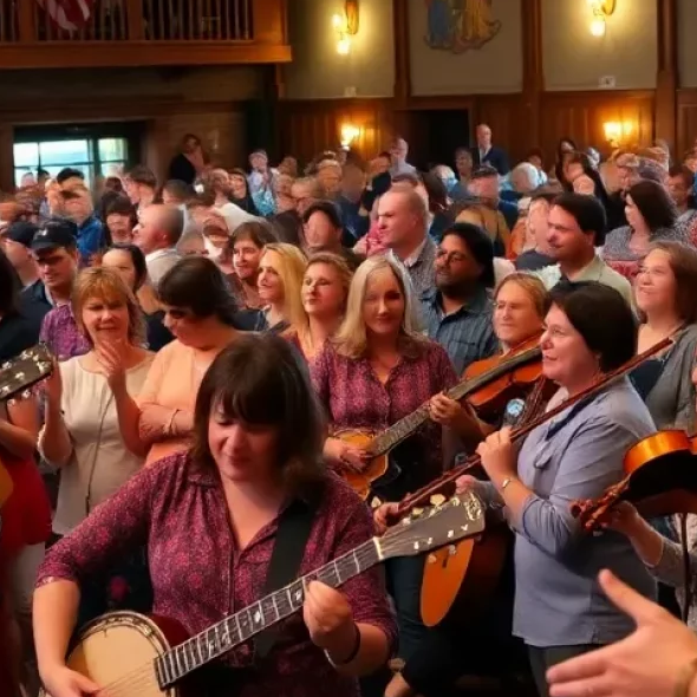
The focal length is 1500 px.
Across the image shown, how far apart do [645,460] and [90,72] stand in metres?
16.2

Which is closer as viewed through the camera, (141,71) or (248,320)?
(248,320)

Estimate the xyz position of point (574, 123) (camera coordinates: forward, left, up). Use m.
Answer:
(16.35, -2.49, 2.48)

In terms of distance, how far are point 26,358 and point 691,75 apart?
13288 millimetres

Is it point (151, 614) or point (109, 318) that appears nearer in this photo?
point (151, 614)

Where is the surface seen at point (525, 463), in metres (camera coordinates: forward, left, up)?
(3.18, -0.38, -0.24)

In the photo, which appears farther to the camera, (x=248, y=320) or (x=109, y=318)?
(x=248, y=320)

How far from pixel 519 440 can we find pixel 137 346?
1571mm

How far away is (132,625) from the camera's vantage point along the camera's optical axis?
2.64 metres

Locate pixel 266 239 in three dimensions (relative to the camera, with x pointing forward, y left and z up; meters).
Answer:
(5.87, 0.32, 0.43)

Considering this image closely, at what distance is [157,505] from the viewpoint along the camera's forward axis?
2.74m

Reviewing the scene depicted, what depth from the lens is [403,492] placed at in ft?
13.7

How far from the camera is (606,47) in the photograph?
1598 cm

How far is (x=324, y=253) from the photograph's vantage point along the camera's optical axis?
4962mm

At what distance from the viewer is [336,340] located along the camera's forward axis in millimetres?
4420

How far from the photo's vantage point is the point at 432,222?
8005mm

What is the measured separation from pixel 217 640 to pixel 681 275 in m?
2.07

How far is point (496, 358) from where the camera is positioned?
422 cm

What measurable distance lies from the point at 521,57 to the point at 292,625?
48.6 ft

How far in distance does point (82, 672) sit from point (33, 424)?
170 cm

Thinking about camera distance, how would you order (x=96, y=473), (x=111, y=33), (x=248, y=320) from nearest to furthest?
(x=96, y=473) < (x=248, y=320) < (x=111, y=33)

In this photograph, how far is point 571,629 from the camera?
3.01m

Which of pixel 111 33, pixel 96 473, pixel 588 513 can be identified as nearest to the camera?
pixel 588 513
